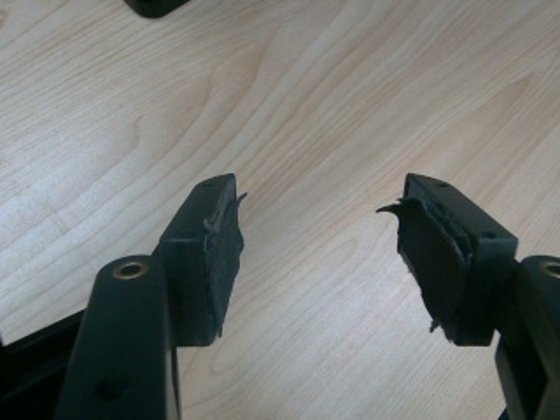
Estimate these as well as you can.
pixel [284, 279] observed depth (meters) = 0.21
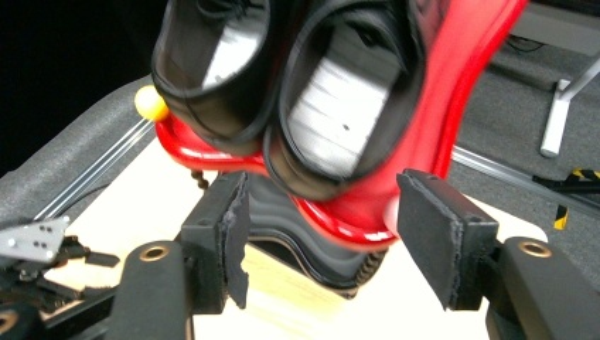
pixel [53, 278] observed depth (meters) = 0.55
